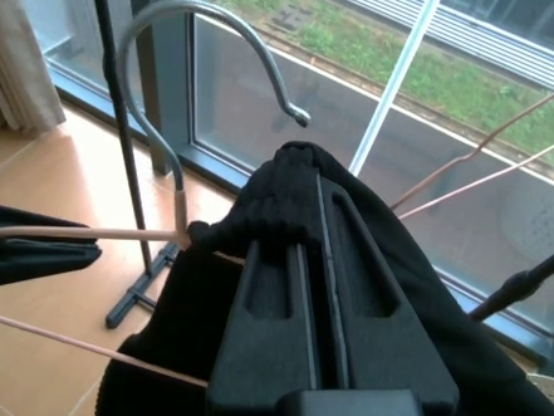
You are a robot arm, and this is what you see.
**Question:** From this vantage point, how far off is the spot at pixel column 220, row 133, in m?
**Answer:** 1.494 m.

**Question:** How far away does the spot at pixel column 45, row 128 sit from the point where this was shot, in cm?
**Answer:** 148.8 cm or so.

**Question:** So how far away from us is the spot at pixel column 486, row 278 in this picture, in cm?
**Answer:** 140.1 cm or so.

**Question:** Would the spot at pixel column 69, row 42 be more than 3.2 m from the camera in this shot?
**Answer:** no

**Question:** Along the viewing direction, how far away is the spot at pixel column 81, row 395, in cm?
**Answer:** 105.9 cm from the camera.

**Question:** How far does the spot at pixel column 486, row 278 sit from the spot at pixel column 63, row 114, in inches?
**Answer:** That's roughly 64.9 in.

